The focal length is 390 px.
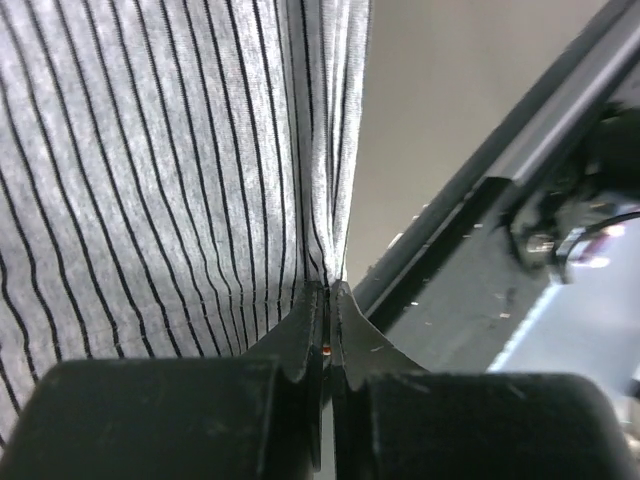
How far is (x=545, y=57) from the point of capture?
217 millimetres

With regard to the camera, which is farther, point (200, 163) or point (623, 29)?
point (623, 29)

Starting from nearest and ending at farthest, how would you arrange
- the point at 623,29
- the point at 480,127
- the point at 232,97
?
the point at 232,97 < the point at 480,127 < the point at 623,29

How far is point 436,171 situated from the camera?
19.5cm

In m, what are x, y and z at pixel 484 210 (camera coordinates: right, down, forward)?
(0.094, -0.018, 0.229)

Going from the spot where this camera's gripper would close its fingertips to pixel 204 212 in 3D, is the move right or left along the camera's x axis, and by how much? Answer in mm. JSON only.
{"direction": "left", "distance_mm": 42}

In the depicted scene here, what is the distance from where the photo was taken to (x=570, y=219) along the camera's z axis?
27.1cm

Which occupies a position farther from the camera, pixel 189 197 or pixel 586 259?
pixel 586 259

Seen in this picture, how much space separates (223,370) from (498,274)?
0.247m

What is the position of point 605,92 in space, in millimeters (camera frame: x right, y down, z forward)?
(187, -99, 258)

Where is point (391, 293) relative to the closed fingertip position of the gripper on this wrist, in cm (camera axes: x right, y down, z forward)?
(3.6, 1.0, 6.6)

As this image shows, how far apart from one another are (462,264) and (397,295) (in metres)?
0.046

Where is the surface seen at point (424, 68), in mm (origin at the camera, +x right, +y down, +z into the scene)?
(44, -75, 170)

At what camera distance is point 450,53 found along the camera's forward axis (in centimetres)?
17.6

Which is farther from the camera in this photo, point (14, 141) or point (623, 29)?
point (623, 29)

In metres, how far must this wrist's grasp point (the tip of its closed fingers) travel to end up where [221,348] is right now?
0.047

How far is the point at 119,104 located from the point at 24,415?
103 millimetres

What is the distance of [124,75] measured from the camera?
0.364ft

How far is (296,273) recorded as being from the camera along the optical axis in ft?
0.514

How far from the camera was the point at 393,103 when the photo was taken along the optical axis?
6.55 inches

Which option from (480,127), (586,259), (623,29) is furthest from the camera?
(586,259)

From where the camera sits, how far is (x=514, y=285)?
0.263 metres

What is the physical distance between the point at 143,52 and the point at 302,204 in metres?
0.071

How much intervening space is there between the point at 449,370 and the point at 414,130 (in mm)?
160

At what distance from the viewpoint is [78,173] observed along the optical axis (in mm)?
112

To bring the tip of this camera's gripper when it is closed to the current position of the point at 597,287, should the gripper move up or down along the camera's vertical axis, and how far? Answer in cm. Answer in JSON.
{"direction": "down", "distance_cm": 2.5}

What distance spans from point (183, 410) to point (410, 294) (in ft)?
0.638
